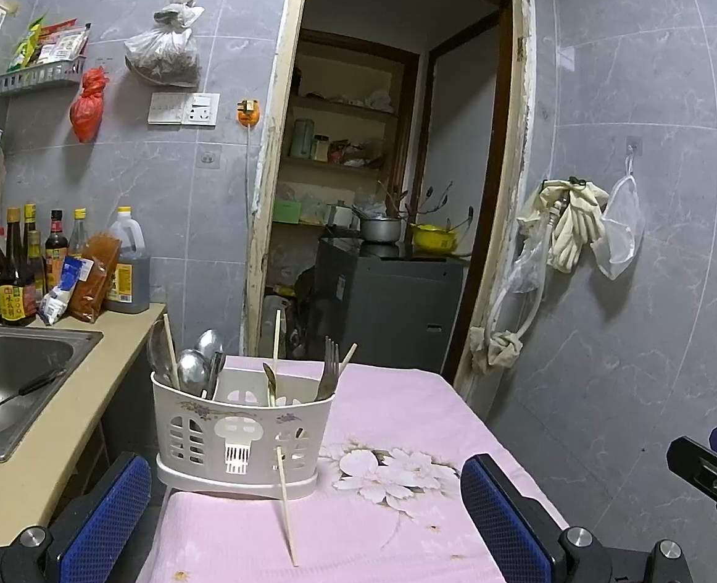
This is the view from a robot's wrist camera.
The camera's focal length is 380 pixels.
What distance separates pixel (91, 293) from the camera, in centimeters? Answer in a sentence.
In this image, the depth of pixel (91, 293) is roughly 69.1 cm.

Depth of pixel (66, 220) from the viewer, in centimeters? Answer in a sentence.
The depth of pixel (66, 220) is 75.4 cm.

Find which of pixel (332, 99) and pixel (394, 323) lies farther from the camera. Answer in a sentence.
Of pixel (332, 99) and pixel (394, 323), the more remote from the camera is pixel (332, 99).

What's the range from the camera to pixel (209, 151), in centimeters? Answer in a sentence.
The depth at pixel (209, 151) is 82.9 cm.

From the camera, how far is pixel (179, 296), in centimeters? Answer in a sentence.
The distance from the camera to pixel (179, 296) is 89.6 cm.

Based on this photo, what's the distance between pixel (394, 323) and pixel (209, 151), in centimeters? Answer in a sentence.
Taking depth into account, pixel (394, 323) and pixel (209, 151) are 94.9 cm apart.

